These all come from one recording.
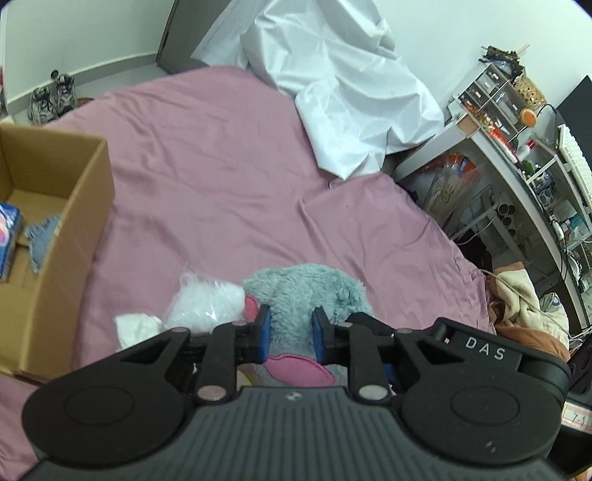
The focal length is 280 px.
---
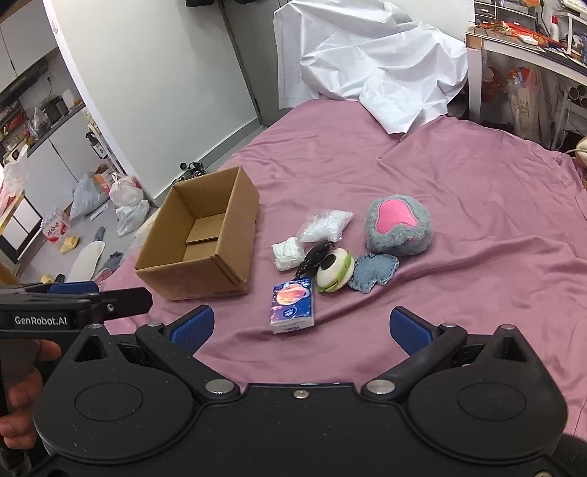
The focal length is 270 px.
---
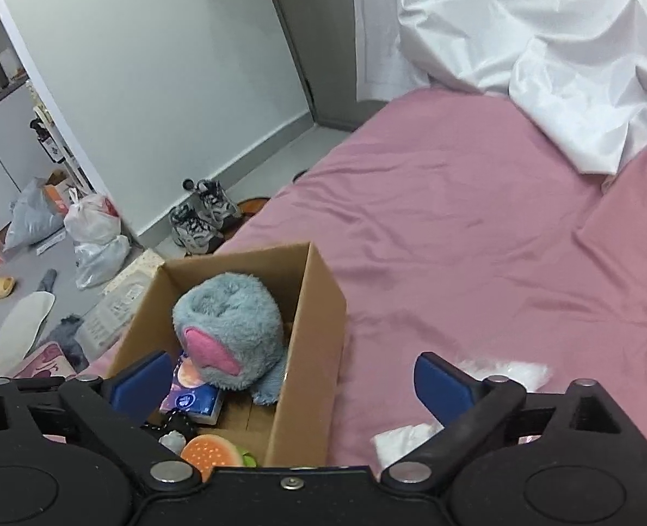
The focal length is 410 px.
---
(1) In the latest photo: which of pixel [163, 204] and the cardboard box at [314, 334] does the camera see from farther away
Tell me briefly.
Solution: Probably pixel [163, 204].
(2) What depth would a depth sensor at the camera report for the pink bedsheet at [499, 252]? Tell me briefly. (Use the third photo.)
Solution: The depth is 36 cm.
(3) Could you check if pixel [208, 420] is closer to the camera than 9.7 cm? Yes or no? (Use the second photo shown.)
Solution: Yes.
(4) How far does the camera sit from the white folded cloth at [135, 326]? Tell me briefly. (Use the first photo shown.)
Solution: Around 19 cm.
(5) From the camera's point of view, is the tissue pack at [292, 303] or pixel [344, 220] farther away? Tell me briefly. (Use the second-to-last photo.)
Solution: My answer is pixel [344, 220].
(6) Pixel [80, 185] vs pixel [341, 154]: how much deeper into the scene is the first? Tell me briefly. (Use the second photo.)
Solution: 110 cm, approximately.
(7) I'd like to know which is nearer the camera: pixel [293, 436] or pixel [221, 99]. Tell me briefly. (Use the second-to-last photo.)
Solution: Pixel [293, 436].
